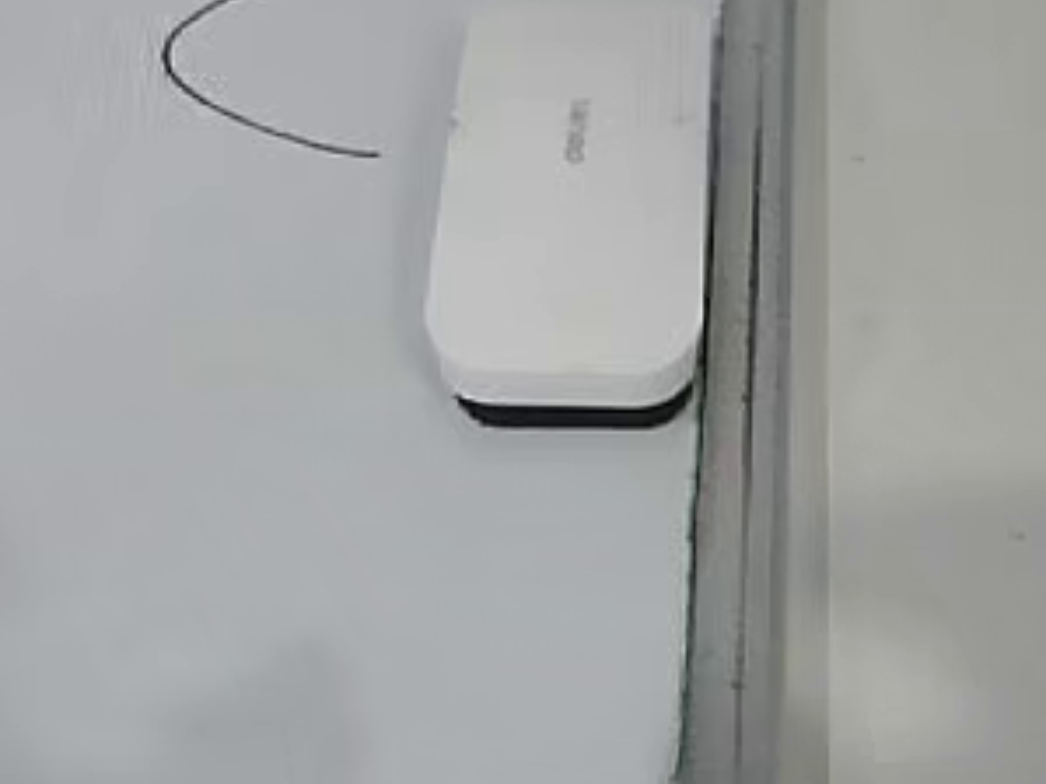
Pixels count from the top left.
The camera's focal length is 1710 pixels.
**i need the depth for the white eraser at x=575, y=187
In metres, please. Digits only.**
0.400

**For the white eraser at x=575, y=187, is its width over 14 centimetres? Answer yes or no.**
No.

